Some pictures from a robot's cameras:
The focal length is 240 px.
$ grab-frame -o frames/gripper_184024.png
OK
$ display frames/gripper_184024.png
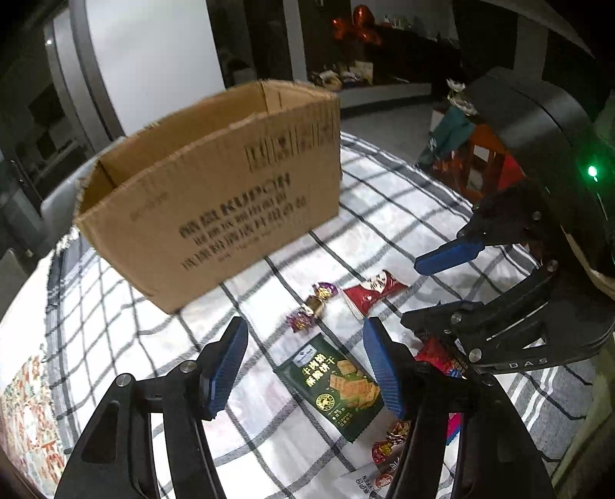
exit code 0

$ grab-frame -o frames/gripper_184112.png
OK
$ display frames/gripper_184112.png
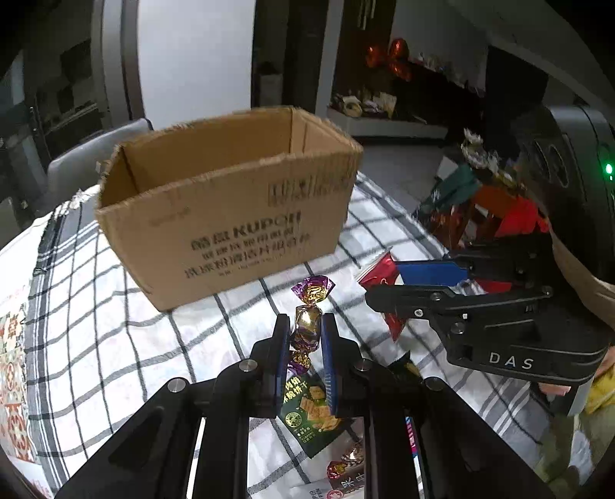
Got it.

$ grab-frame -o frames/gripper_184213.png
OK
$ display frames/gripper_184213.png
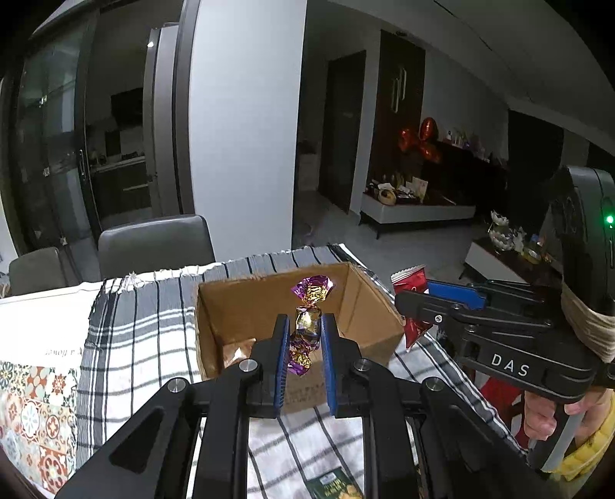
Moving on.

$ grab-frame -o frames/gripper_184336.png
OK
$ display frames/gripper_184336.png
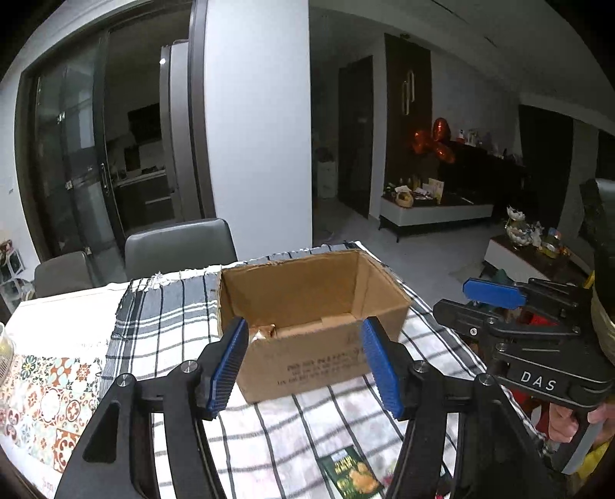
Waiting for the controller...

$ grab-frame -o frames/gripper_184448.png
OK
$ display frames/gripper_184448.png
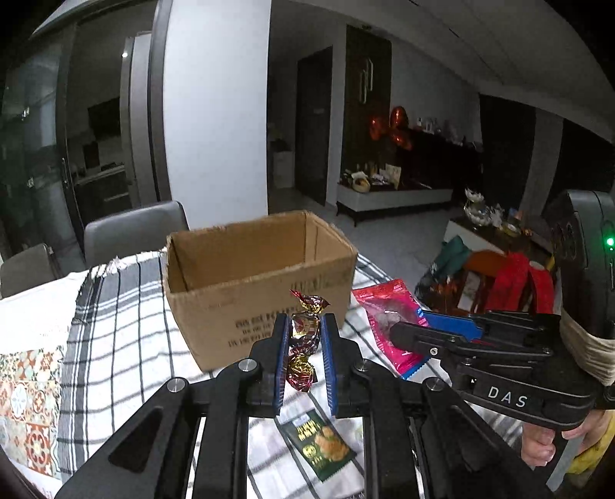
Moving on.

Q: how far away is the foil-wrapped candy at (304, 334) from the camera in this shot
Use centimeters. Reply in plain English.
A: The depth of the foil-wrapped candy at (304, 334) is 12.3 cm.
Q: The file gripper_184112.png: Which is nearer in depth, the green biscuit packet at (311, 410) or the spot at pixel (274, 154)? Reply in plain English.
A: Out of the green biscuit packet at (311, 410) and the spot at pixel (274, 154), closest to the camera is the green biscuit packet at (311, 410).
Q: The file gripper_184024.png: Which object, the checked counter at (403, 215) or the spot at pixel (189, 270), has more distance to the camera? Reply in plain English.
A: Of the checked counter at (403, 215) and the spot at pixel (189, 270), the more remote from the camera is the checked counter at (403, 215).
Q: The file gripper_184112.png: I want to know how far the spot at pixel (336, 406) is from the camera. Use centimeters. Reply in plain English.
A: The spot at pixel (336, 406) has a depth from the camera of 6.7 cm.
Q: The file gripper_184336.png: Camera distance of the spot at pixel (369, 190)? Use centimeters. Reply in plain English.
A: The spot at pixel (369, 190) lies at roughly 273.1 cm from the camera.
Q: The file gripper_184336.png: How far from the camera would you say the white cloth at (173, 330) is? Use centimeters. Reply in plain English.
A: As far as I can tell, the white cloth at (173, 330) is 42.3 cm from the camera.
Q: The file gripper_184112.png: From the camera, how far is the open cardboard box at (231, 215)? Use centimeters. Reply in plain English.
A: The depth of the open cardboard box at (231, 215) is 18.0 cm.
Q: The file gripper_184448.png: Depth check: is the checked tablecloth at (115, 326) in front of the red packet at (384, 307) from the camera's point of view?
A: no
